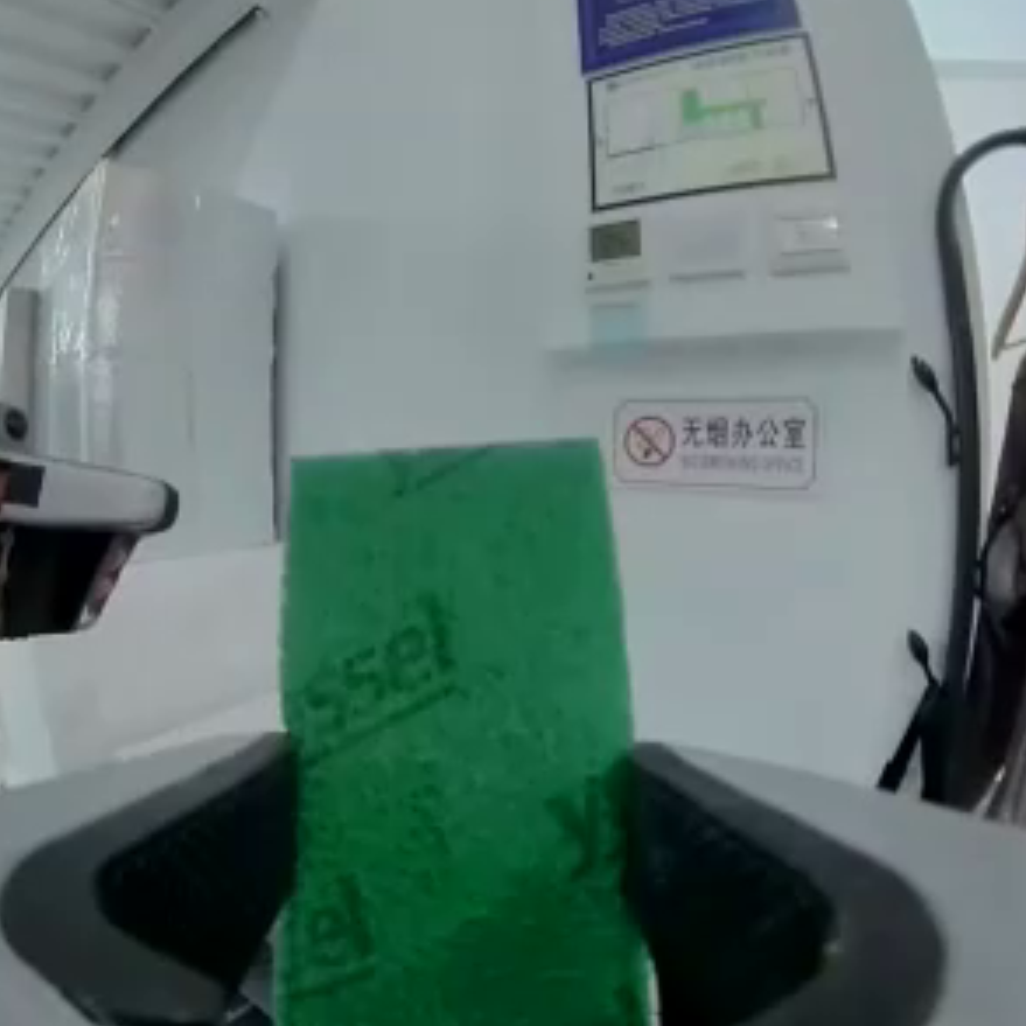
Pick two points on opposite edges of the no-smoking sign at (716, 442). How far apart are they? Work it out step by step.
Actual size ≈ 10.9 cm
Edge pixels: (716, 400), (716, 488)
Size in pixels = 488 - 400 = 88 px
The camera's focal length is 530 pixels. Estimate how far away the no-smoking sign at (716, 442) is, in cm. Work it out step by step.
Distance = focal length · actual size / size in pixels = 530 · 10.9 / 88 = 65.6 cm
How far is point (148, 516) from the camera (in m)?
0.216
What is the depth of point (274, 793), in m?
0.082
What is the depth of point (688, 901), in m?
0.063
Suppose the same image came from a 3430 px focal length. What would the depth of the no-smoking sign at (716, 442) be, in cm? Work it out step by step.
Distance = focal length · actual size / size in pixels = 3430 · 10.9 / 88 = 424.9 cm
